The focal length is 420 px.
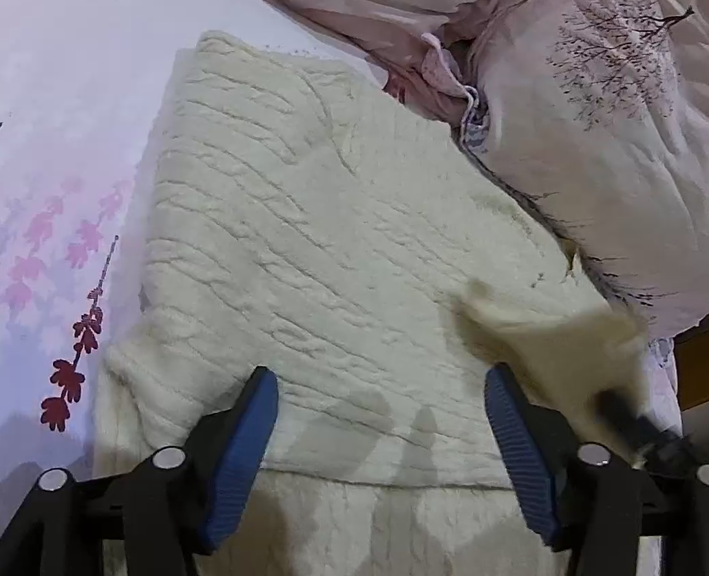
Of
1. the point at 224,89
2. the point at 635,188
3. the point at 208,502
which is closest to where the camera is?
the point at 208,502

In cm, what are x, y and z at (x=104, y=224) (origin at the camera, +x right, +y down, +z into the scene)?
(-7.8, -1.8, 11.4)

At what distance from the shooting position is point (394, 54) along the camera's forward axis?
0.271 m

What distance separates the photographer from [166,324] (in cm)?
10.2

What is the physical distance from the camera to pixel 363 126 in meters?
0.218

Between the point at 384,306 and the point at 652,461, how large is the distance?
0.146m

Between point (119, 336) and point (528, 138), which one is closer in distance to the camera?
point (119, 336)

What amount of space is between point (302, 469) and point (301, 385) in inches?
1.04

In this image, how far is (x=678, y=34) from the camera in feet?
0.698

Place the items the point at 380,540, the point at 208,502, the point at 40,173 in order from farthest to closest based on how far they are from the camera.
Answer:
1. the point at 380,540
2. the point at 40,173
3. the point at 208,502

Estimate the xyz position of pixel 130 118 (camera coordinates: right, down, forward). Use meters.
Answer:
(-0.084, -0.061, 0.132)

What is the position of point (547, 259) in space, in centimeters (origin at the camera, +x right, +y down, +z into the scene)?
(16.1, -2.2, 32.8)

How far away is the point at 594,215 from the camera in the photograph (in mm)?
324

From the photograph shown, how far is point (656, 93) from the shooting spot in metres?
0.239

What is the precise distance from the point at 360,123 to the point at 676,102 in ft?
0.875

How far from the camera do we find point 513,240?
0.294 metres

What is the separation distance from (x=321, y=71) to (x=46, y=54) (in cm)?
14.4

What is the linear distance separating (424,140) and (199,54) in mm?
154

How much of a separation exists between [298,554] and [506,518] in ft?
0.352

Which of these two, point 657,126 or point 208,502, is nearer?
point 208,502

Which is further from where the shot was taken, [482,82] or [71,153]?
[482,82]

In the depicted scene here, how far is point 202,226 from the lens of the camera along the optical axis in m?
0.121

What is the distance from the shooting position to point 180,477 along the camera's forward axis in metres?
0.072
